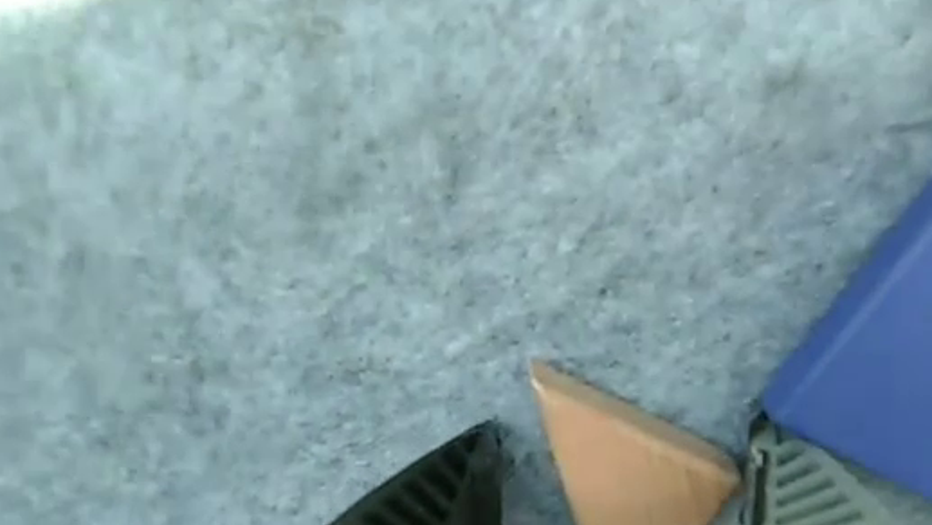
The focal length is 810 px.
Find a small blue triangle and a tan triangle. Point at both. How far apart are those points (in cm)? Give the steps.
Small blue triangle: at (914, 381), depth: about 10.6 cm
Tan triangle: at (646, 484), depth: about 11.6 cm
Difference in the image plane: about 3.7 cm
Depth difference = 11.6 - 10.6 = 1.0 cm
Distance = sqrt(difference in the image plane^2 + depth difference^2) = sqrt(3.7^2 + 1.0^2) = 3.8 cm
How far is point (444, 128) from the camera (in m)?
0.100
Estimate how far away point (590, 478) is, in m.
0.116
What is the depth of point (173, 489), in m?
0.123
